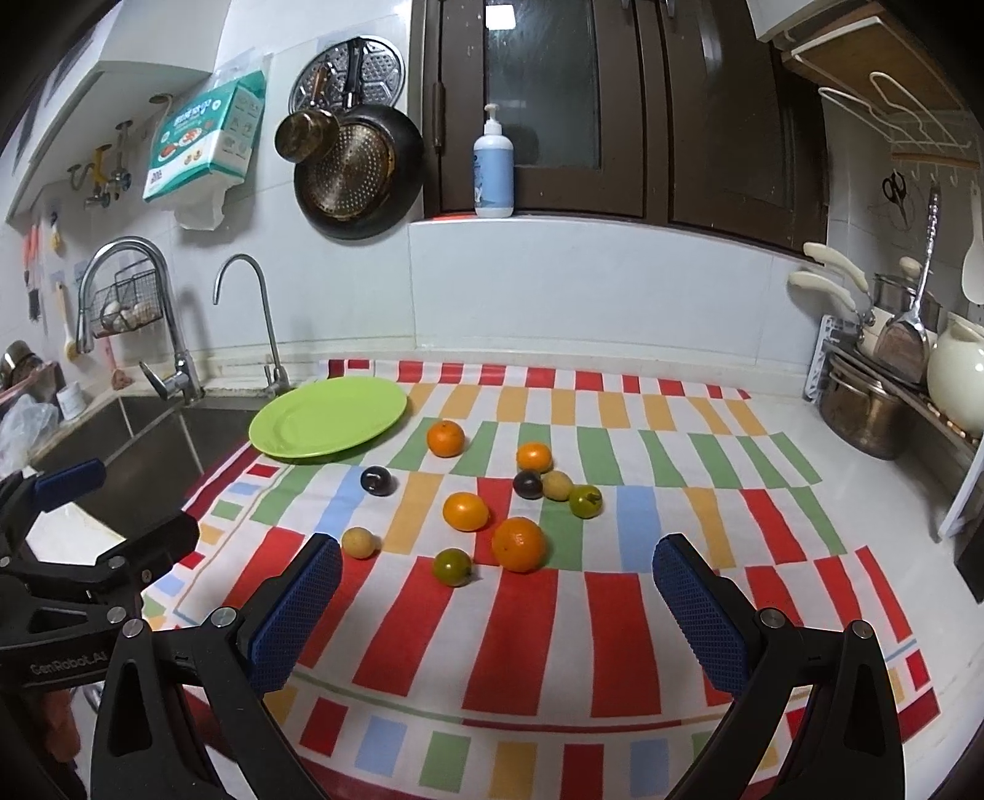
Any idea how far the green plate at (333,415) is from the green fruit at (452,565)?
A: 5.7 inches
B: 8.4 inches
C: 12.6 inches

C

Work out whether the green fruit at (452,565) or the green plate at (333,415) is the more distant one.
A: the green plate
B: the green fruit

A

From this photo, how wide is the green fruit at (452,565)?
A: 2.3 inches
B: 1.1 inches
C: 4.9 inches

B

